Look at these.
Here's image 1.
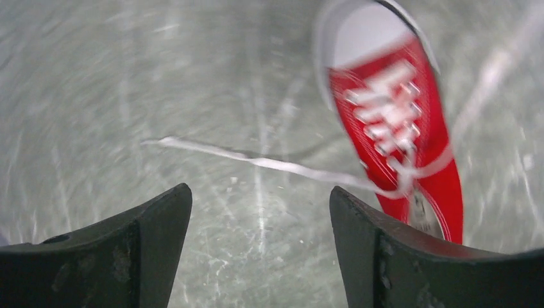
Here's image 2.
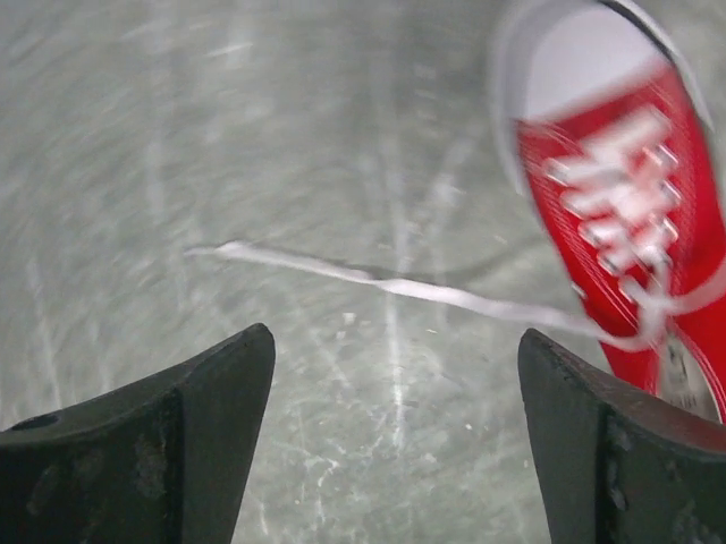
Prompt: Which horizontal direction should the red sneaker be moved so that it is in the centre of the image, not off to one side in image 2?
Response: left

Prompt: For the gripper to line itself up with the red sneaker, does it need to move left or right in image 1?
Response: right

